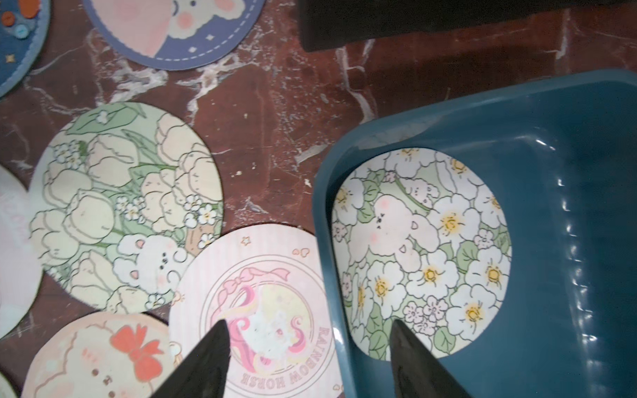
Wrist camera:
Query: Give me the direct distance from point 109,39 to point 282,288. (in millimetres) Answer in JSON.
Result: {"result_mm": 271}
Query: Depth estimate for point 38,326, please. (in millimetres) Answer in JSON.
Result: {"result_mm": 209}
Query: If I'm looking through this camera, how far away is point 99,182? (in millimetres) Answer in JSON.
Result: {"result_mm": 211}
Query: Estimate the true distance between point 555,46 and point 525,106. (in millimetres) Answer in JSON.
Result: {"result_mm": 115}
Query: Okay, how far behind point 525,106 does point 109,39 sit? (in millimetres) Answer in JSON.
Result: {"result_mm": 28}
